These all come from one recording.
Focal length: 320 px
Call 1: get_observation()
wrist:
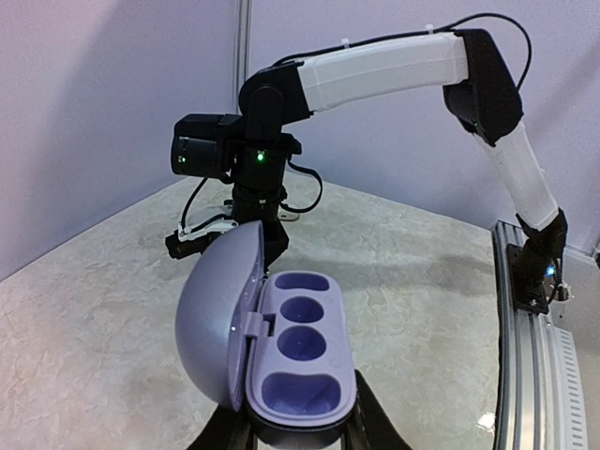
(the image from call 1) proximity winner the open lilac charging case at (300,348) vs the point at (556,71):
the open lilac charging case at (300,348)
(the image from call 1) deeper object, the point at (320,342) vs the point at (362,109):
the point at (362,109)
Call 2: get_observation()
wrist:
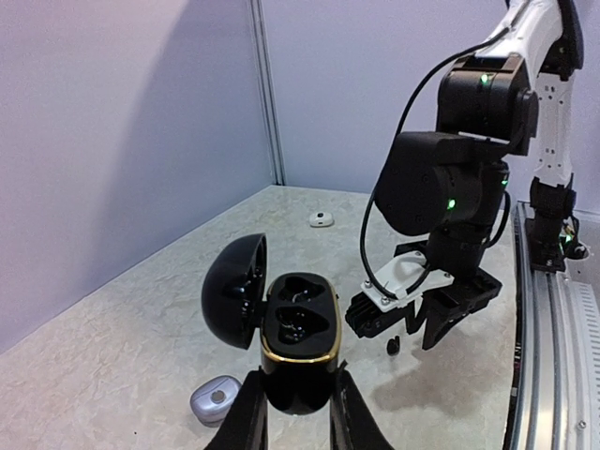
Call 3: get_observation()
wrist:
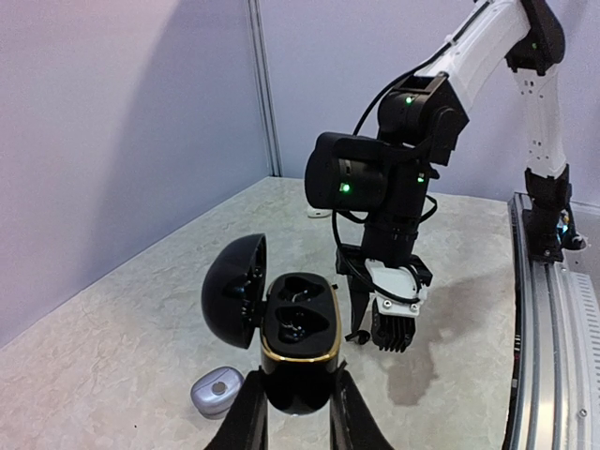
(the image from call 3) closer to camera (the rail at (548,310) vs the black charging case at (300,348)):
the black charging case
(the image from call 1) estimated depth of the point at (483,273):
0.493 metres
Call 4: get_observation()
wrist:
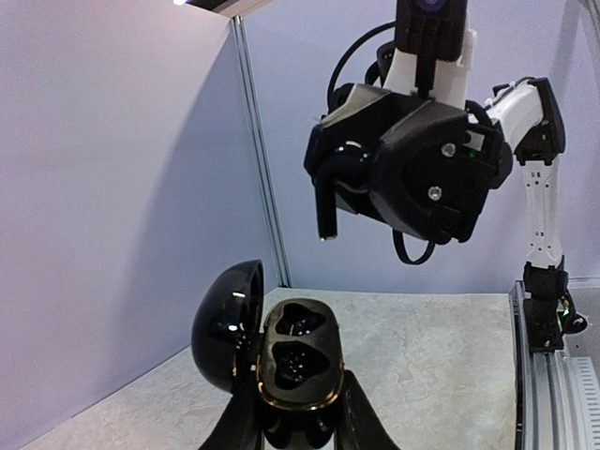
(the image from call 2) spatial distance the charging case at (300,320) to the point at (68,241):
0.613 metres
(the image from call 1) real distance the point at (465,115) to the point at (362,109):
0.412 metres
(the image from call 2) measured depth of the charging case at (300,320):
0.089 metres
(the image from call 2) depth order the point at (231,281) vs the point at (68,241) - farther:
the point at (68,241)
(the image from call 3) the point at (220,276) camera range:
0.083 metres
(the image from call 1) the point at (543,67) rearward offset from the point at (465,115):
0.151 metres
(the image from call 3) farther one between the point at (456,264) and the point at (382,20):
the point at (382,20)
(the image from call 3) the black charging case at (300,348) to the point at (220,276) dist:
0.028 metres
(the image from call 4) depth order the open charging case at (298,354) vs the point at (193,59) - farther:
the point at (193,59)
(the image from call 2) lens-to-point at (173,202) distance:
0.725 metres
